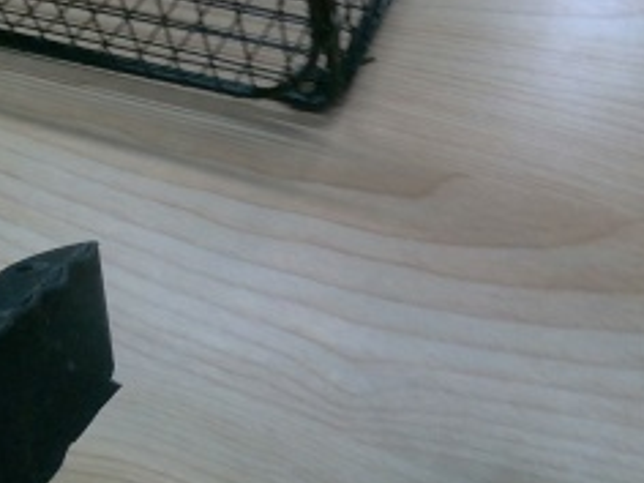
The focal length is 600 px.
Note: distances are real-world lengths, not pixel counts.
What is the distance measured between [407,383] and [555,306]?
4.5cm

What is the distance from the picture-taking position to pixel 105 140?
199 mm

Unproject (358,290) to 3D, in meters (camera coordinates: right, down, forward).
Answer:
(0.010, 0.013, 0.164)

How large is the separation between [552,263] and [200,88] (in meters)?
0.13

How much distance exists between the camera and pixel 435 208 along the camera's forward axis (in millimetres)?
175

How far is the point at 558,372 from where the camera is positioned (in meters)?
0.15

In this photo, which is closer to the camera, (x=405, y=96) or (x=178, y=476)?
(x=178, y=476)

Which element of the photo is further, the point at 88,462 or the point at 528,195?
the point at 528,195

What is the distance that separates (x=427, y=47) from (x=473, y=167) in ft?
0.18

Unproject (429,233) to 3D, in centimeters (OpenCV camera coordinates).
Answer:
(3.1, -0.2, 17.1)

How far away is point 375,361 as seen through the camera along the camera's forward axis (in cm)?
15.3

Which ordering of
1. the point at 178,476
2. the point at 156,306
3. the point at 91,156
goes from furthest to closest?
the point at 91,156, the point at 156,306, the point at 178,476

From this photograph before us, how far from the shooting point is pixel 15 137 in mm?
203

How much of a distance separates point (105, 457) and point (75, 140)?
0.10 meters

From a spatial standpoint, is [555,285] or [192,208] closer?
[555,285]

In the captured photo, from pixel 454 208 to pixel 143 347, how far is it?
3.76 inches

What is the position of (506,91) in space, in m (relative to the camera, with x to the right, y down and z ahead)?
(0.063, -0.051, 0.197)

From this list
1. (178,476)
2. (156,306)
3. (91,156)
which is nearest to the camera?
(178,476)

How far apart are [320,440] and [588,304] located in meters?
0.08

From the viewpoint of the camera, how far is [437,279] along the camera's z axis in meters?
0.16

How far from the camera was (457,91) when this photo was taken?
7.82 inches

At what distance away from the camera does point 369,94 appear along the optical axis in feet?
0.66

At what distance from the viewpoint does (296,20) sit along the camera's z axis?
21.0 centimetres
